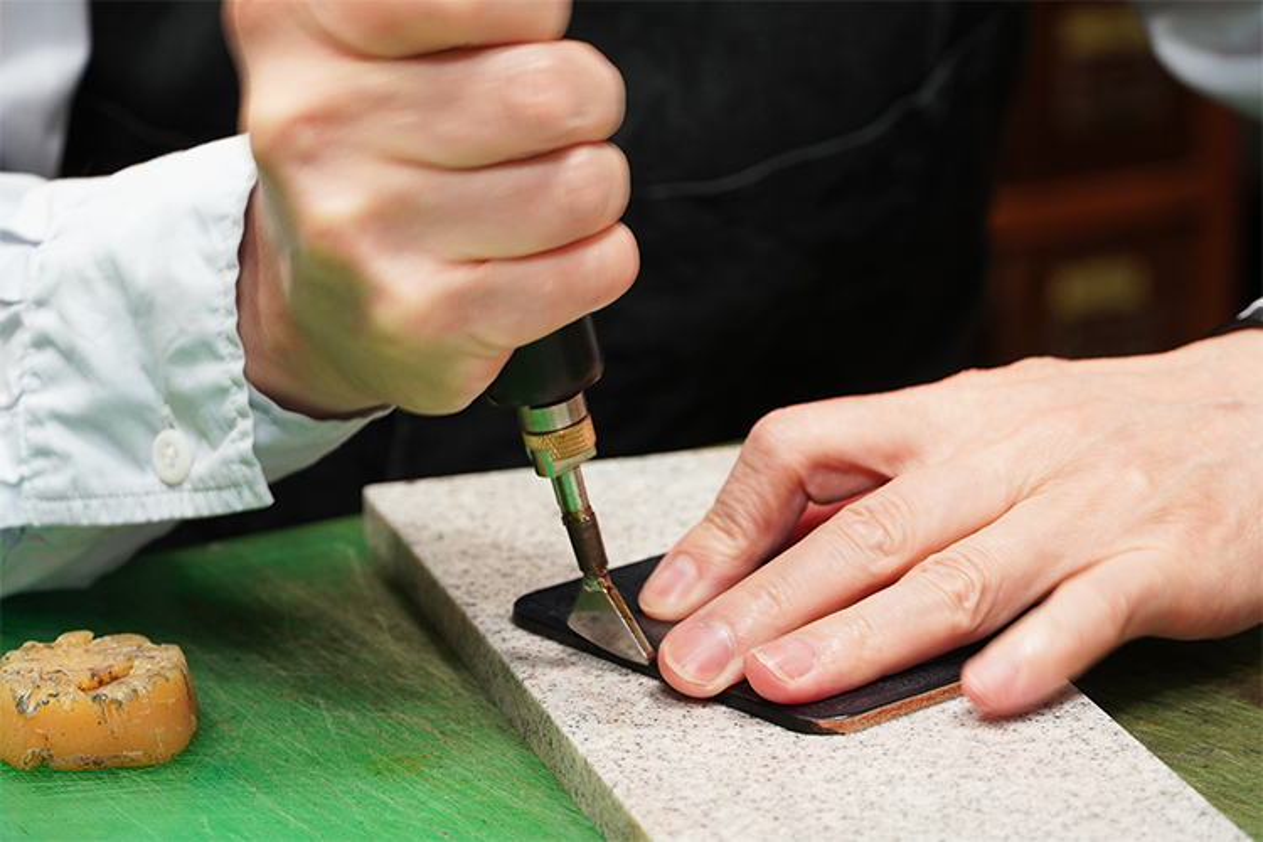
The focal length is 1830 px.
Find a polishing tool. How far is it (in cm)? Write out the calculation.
Location: (561, 458)
Edges: (541, 341), (615, 654)
Span in pixels = sqrt((615 - 541)**2 + (654 - 341)**2) = 322 px
Actual span ~ 6.4 cm
Depth = focal length * actual span / span in pixels = 1830 * 6.4 / 322 = 36.4 cm
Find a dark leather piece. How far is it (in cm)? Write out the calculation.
Location: (743, 694)
Edges: (514, 603), (952, 694)
Span in pixels = sqrt((952 - 514)**2 + (694 - 603)**2) = 447 px
Actual span ~ 8.9 cm
Depth = focal length * actual span / span in pixels = 1830 * 8.9 / 447 = 36.4 cm
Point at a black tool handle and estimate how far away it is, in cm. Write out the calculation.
Location: (549, 367)
Edges: (492, 401), (595, 342)
Span in pixels = sqrt((595 - 492)**2 + (401 - 342)**2) = 119 px
Actual span ~ 2.3 cm
Depth = focal length * actual span / span in pixels = 1830 * 2.3 / 119 = 35.4 cm
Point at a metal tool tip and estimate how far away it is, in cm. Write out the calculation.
Location: (608, 622)
Edges: (580, 588), (647, 666)
Span in pixels = sqrt((647 - 580)**2 + (666 - 588)**2) = 103 px
Actual span ~ 2.2 cm
Depth = focal length * actual span / span in pixels = 1830 * 2.2 / 103 = 39.1 cm
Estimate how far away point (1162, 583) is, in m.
0.381
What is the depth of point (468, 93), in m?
0.327
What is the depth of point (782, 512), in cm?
41.3
